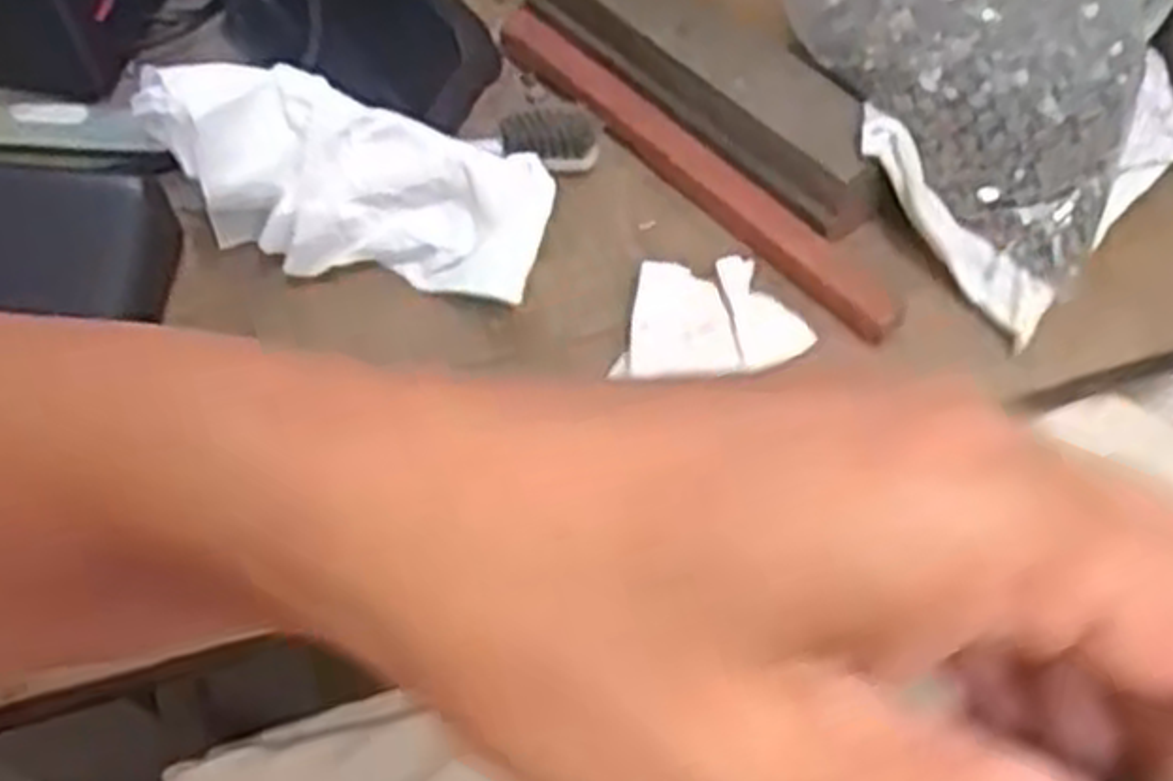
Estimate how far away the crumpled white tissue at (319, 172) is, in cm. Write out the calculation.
Edge pixels: (131, 101), (539, 253)
Actual size: about 11.2 cm
Apparent size = sqrt((539 - 131)^2 + (253 - 101)^2) = 435 px
Focal length: about 1340 px
Depth = focal length * actual size / apparent size = 1340 * 11.2 / 435 = 34.5 cm
